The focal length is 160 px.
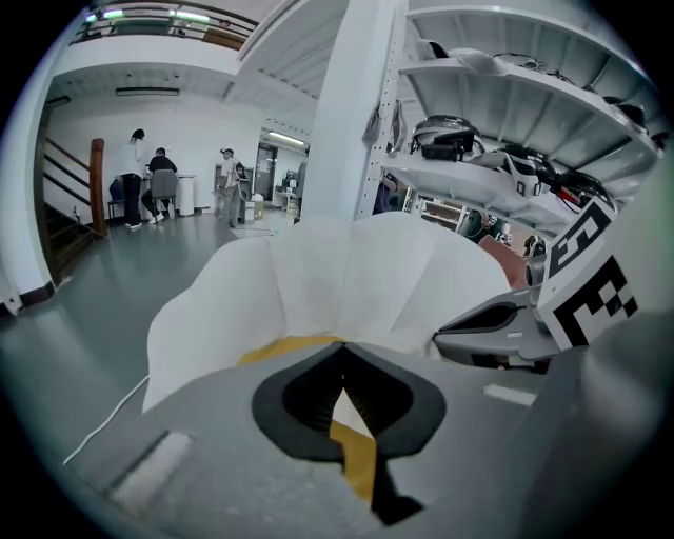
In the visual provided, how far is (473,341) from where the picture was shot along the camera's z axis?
0.356 feet

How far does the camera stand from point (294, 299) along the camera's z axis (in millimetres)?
389

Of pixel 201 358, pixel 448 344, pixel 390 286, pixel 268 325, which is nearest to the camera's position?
pixel 448 344

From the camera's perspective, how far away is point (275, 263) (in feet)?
1.307

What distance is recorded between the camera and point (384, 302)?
380 millimetres

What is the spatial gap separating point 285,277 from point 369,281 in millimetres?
212

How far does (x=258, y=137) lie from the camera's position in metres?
2.757

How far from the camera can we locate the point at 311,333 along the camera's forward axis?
386mm

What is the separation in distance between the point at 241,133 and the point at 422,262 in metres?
4.167

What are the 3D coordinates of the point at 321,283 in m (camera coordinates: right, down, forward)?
(-0.047, 0.042, 0.401)

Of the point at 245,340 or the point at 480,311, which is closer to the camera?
the point at 480,311

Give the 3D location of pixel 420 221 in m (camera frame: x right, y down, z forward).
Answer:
(0.223, -0.126, 0.405)

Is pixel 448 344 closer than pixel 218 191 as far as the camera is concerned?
Yes

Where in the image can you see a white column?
(357,116)

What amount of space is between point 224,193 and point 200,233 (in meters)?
1.407

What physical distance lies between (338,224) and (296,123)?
15.654ft

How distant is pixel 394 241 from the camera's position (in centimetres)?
40.3

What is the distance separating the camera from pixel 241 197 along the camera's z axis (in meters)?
2.703
